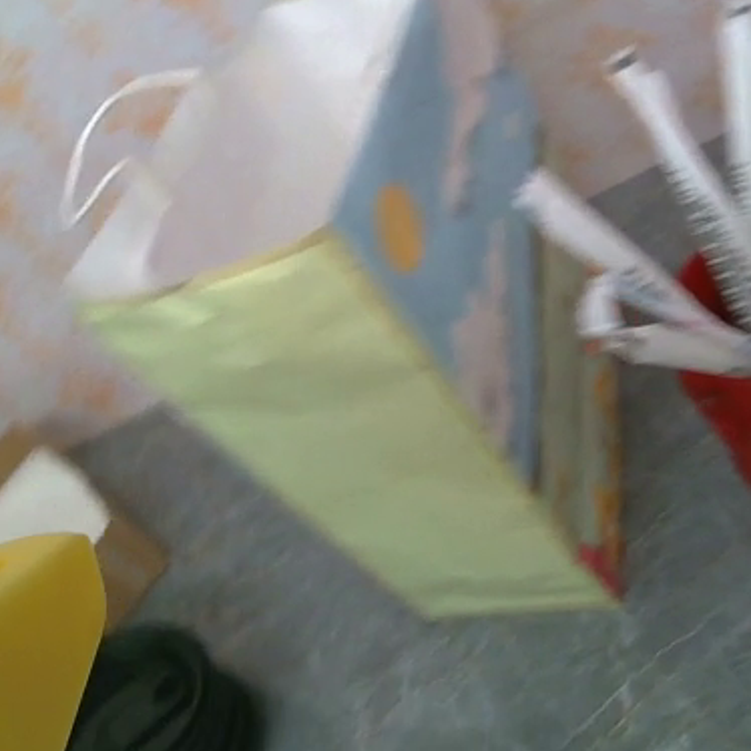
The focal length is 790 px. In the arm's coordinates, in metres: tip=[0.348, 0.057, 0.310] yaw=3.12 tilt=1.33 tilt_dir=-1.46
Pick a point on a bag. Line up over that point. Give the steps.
Bag: pixel (402, 378)
Where the gripper would land: below the picture
Error right in the picture ≈ -0.065 m
Error up in the picture ≈ 0.125 m
Picture right, in the arm's axes = (cos(yaw), sin(yaw)) = (cos(3.12), sin(3.12)) = (-1.000, 0.022)
Picture up, in the arm's axes = (-sin(yaw), cos(yaw)) = (-0.022, -1.000)
Move = error right × picture right + error up × picture up = -0.065 × (-1.000, 0.022) + 0.125 × (-0.022, -1.000) = (0.062, -0.126) m
Goal = tip + move = (0.348, 0.057) + (0.062, -0.126) = (0.410, -0.069) m
Length of the move = √(0.062² + (-0.126)²) = 0.140 m
Lined up before moving (within 0.02 m)? 0.140 ≥ 0.02, so no
